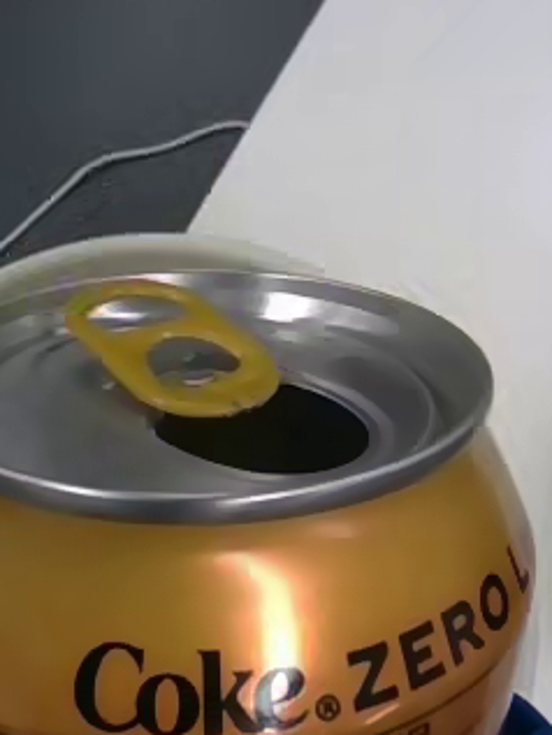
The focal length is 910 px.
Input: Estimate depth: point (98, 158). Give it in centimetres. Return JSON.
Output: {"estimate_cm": 138.2}
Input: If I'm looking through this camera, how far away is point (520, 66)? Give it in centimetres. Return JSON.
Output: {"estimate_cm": 57.2}
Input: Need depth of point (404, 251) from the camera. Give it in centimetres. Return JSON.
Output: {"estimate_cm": 53.5}
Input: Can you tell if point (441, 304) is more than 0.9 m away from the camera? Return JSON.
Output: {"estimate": false}
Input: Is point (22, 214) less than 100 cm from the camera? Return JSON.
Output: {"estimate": false}
